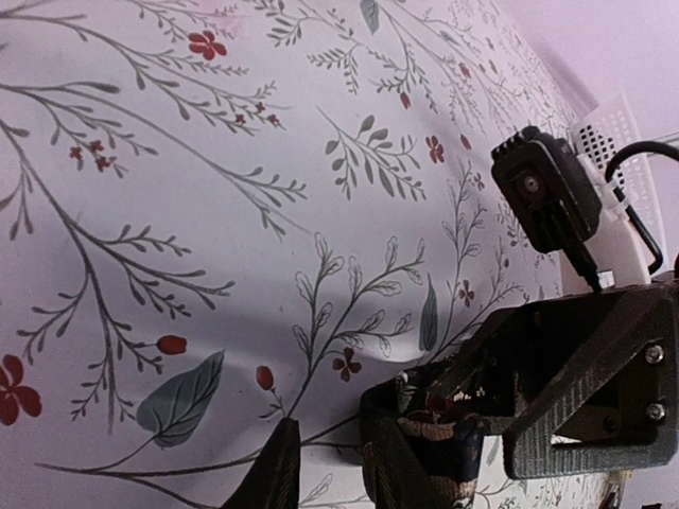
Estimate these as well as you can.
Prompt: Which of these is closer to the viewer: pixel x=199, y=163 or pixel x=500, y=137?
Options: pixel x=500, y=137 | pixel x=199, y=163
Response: pixel x=199, y=163

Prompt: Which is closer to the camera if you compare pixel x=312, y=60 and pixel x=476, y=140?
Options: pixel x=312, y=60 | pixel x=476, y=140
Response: pixel x=312, y=60

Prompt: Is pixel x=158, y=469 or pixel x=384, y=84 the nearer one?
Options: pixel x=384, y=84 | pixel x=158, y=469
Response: pixel x=158, y=469

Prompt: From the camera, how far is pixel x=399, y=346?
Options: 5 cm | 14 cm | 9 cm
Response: 14 cm

